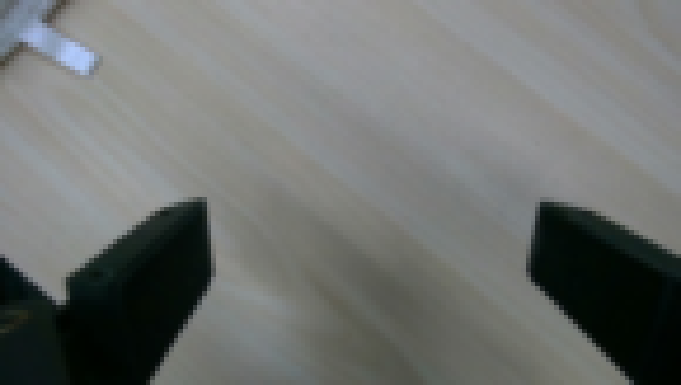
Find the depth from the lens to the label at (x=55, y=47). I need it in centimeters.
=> 14.9 centimetres
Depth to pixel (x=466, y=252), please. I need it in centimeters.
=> 14.0 centimetres
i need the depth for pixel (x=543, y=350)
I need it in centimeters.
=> 13.5 centimetres
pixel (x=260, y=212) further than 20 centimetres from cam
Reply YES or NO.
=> NO
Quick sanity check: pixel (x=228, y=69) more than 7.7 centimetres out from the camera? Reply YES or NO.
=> YES
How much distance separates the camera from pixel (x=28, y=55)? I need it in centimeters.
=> 15.1 centimetres
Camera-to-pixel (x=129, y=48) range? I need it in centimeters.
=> 15.0 centimetres
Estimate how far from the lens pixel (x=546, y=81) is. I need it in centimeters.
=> 14.7 centimetres
